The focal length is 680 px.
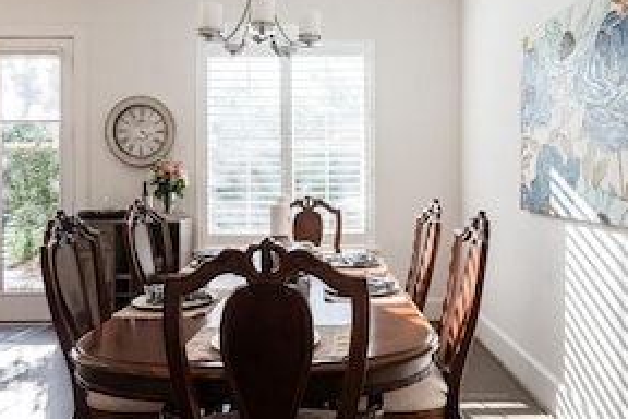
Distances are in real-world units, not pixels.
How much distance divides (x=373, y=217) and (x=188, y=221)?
1.48 metres

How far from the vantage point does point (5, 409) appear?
12.5ft

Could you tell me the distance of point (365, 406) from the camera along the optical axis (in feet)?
7.31

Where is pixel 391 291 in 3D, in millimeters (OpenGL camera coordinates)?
(334, -338, -2995)

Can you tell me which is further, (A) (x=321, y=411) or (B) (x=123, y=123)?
(B) (x=123, y=123)

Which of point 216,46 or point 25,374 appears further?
point 216,46

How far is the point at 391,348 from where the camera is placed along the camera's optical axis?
214 cm

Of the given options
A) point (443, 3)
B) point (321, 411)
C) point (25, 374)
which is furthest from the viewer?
point (443, 3)

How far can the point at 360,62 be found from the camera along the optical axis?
218 inches

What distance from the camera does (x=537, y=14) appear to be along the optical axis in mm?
3614

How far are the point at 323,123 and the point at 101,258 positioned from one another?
3043 mm

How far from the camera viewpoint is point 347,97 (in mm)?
5561

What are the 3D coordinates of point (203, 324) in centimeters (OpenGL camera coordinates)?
(-39, -39, -251)

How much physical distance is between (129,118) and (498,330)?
10.7ft

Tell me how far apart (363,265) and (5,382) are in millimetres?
2312

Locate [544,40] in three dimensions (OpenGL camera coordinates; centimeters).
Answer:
(120, 88, -345)

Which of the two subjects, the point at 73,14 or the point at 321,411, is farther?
the point at 73,14

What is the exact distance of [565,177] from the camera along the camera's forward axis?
10.5 feet

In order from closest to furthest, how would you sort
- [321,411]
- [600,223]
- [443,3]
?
1. [321,411]
2. [600,223]
3. [443,3]

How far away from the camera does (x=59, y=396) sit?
399cm

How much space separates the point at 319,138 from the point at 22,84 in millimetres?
2484

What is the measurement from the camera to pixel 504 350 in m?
4.47

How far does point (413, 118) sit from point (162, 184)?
81.3 inches
